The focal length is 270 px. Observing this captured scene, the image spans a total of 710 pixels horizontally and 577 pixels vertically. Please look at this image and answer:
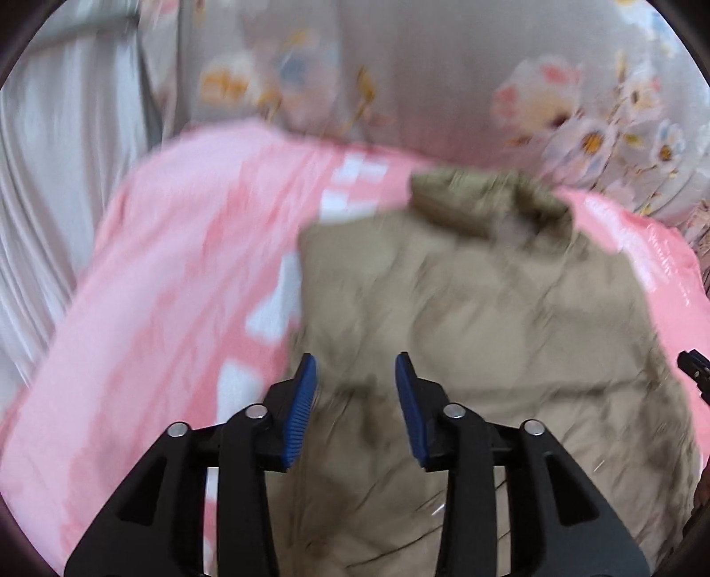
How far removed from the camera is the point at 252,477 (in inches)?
1.98

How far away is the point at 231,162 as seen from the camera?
1.191 feet

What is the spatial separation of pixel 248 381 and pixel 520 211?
42.3cm

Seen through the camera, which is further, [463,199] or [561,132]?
[561,132]

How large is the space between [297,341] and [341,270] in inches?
3.48

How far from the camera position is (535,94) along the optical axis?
0.298 meters

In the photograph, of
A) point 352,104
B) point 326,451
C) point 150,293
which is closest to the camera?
point 326,451

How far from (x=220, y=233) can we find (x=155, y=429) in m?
0.259

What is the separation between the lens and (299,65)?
0.357 meters

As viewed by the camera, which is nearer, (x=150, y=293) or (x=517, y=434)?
(x=517, y=434)

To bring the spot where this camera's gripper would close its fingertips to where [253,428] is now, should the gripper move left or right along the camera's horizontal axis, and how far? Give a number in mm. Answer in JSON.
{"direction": "left", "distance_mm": 29}

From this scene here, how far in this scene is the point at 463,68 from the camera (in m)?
0.306

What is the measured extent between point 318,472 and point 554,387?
0.182 m

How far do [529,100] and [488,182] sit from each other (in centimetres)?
19.8

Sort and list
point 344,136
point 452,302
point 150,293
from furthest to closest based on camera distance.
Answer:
point 344,136
point 150,293
point 452,302

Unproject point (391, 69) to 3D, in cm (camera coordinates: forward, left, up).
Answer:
(34.3, -6.0, 36.2)

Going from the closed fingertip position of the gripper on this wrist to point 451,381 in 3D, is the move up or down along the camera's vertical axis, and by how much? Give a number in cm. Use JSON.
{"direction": "down", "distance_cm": 3.1}

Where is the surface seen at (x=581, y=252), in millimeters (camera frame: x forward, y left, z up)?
(296, -330, 53)

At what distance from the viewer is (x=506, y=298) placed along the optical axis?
0.238 metres

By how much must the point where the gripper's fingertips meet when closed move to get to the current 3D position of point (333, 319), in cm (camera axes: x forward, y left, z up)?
(8.5, 1.6, 1.0)

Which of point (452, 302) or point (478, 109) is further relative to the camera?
point (478, 109)

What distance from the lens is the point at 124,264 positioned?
29.1 centimetres

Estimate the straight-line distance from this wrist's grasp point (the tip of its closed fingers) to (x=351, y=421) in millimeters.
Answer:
60

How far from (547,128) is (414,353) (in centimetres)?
48.7

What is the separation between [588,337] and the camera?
0.204 meters

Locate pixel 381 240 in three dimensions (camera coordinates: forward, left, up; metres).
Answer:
(0.298, -0.030, 0.053)

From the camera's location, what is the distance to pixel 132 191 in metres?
0.336
